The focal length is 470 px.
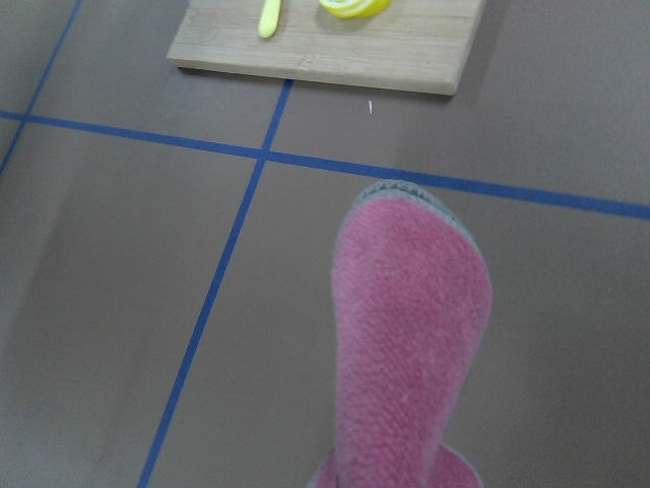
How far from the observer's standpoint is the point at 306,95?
450 mm

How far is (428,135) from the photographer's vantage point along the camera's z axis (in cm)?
38.9

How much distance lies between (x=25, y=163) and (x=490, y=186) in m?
0.560

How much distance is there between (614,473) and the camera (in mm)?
282

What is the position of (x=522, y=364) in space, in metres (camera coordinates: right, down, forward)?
(0.133, 0.082, 0.317)

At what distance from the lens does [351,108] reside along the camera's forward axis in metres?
0.426

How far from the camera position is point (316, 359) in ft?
1.226

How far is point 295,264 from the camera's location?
1.326 feet

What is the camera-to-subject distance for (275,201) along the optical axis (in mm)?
430

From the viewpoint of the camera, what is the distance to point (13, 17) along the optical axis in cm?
70.6

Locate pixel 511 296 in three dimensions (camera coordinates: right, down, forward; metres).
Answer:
(0.131, 0.038, 0.332)

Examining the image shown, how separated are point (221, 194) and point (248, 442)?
0.225 m

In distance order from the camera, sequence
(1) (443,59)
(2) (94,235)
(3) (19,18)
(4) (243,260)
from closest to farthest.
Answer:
(1) (443,59) → (4) (243,260) → (2) (94,235) → (3) (19,18)

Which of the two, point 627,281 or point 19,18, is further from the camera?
point 19,18

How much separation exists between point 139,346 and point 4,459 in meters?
0.193

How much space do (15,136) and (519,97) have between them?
0.615 meters

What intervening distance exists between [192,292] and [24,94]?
42.8cm

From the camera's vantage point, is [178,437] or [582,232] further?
[178,437]

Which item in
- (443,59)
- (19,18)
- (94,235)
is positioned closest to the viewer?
(443,59)

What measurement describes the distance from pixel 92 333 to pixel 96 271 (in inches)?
2.56

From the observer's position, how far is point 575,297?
12.44 inches

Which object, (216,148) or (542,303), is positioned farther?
(216,148)

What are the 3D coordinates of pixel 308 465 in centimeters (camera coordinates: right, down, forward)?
(-1.4, 16.8, 35.4)
